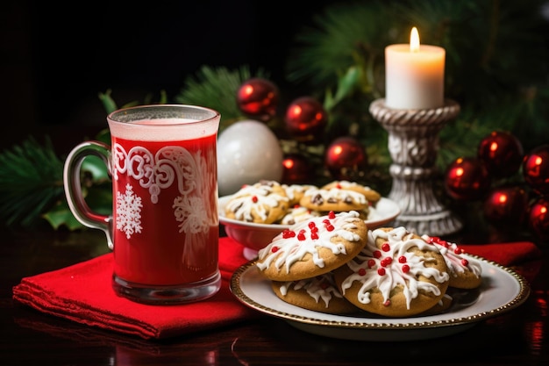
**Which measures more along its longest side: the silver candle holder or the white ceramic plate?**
white ceramic plate

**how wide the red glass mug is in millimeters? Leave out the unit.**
102

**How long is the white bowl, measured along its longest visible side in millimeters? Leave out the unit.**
136

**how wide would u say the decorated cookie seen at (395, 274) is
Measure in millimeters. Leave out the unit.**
75

